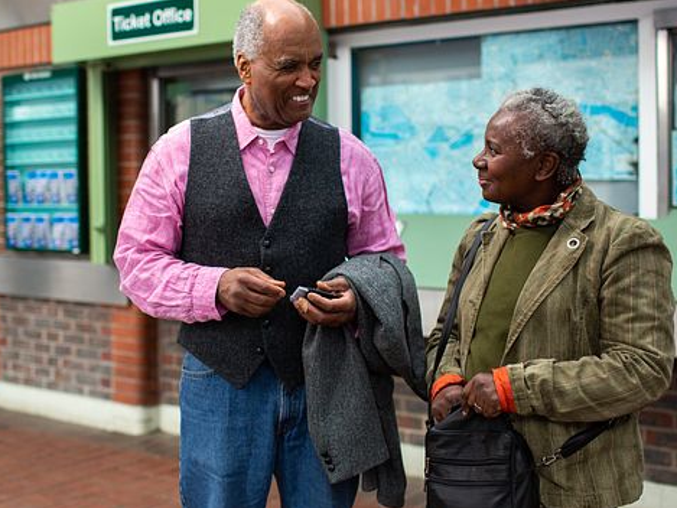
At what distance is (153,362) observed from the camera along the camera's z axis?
6627mm

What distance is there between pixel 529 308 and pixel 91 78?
4530 mm

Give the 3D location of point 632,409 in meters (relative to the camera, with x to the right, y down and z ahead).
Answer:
(0.68, 0.36, 2.41)

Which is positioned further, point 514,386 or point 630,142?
point 630,142

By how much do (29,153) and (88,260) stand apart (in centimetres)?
91

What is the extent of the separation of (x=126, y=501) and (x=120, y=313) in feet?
5.46

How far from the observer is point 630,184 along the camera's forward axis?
481 centimetres

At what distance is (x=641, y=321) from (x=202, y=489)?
1.15 meters

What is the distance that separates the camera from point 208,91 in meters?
6.29

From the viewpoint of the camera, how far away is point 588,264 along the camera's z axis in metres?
2.43

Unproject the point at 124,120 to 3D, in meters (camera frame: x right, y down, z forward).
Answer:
(-1.41, -0.88, 6.58)

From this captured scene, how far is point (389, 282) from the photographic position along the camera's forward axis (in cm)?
248

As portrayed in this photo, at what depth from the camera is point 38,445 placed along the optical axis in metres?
6.35

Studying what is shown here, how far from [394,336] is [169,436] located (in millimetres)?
4409

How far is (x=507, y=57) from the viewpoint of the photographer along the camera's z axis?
5.09 m

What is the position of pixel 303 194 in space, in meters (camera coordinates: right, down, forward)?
(-0.09, -0.15, 2.53)

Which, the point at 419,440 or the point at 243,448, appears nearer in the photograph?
the point at 243,448

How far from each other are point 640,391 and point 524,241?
0.46 meters

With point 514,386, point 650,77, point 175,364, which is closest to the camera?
point 514,386

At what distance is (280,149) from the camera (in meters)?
2.58

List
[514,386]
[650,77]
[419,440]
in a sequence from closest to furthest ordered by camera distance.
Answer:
[514,386], [650,77], [419,440]

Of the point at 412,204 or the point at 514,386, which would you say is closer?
the point at 514,386

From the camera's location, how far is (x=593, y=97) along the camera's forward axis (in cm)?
485
